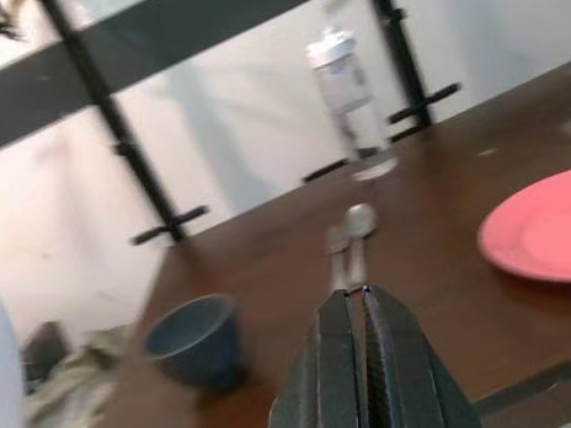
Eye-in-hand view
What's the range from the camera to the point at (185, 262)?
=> 0.831 m
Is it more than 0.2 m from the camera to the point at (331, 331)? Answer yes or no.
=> no
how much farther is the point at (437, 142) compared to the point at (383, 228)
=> 0.218 m
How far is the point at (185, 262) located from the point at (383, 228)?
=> 0.368 m
